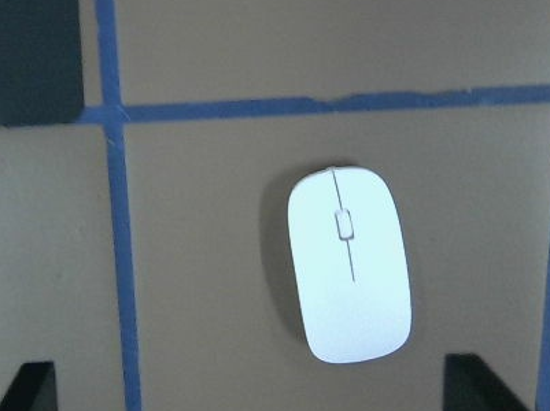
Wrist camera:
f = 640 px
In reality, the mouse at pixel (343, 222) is 0.06 m wide.
